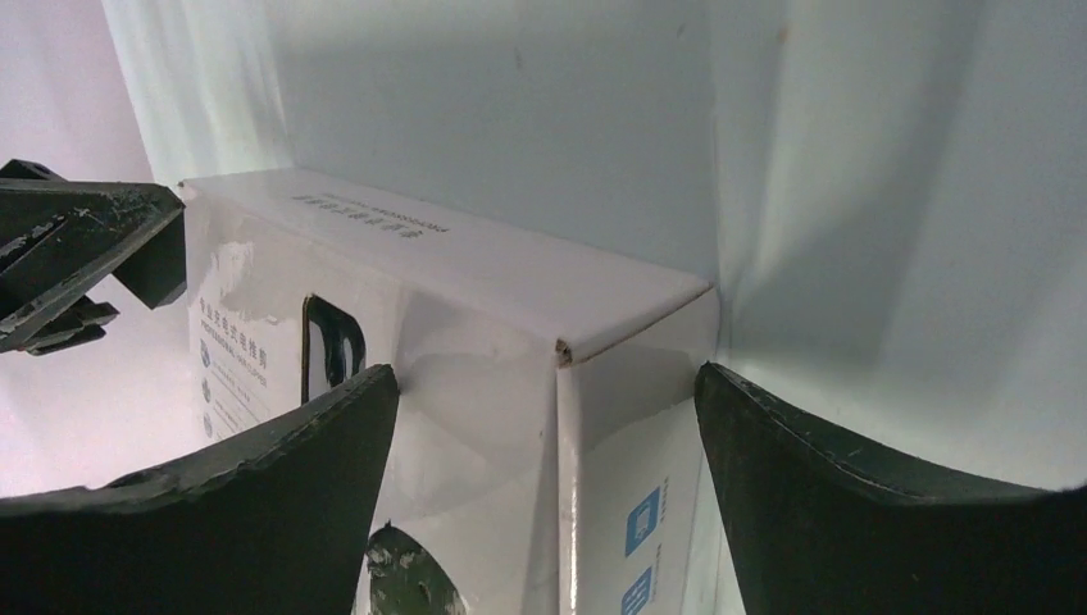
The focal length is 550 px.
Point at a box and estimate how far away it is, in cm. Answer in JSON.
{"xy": [541, 336], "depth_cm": 11.3}
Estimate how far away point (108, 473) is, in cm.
70.3
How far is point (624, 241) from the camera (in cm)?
16.6
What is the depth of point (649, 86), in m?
0.145
